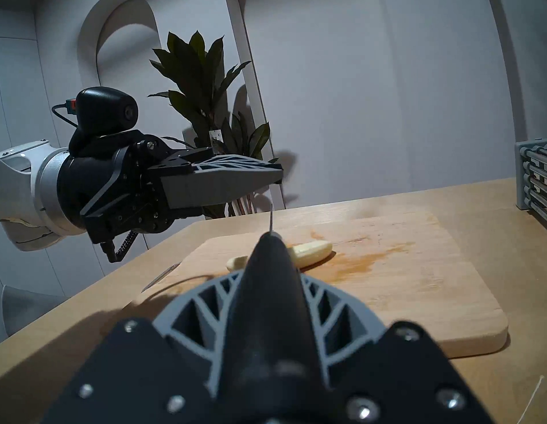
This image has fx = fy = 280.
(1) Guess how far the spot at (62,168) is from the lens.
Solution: 20.5 centimeters.
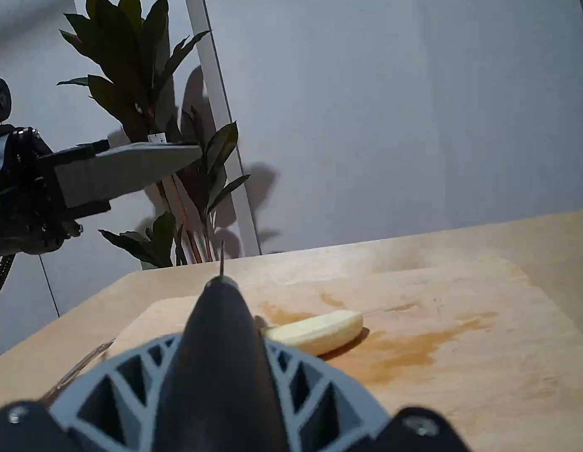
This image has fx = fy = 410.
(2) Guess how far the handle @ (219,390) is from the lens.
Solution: 7.7 centimeters.
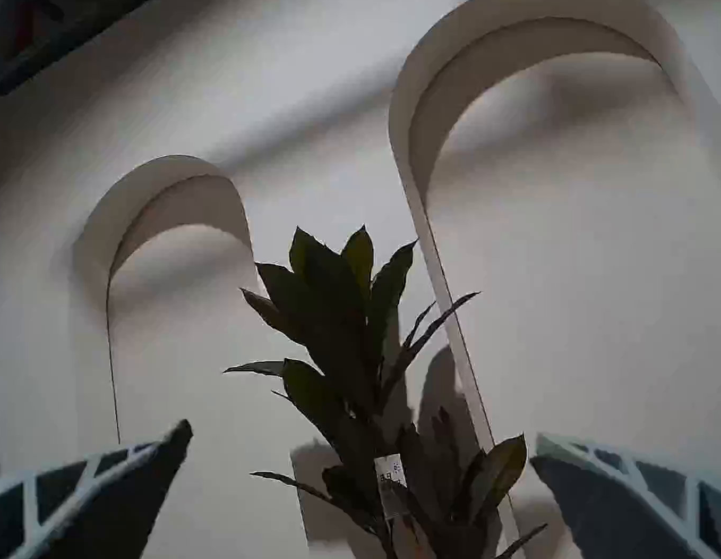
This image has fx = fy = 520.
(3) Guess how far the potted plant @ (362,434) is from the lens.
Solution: 103.6 centimeters.
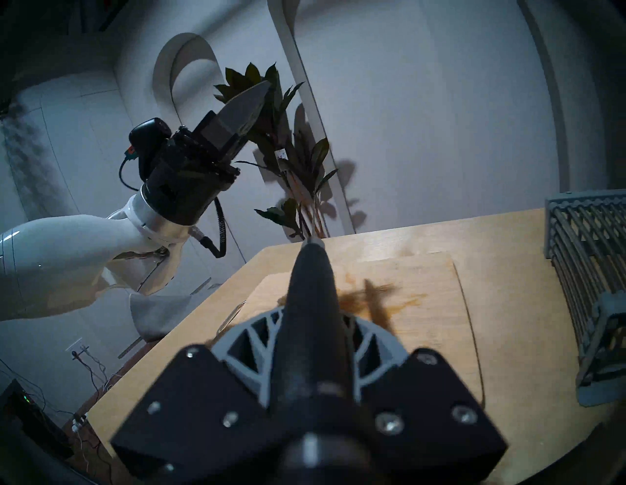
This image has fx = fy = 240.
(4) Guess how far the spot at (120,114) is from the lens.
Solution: 193.7 centimeters.
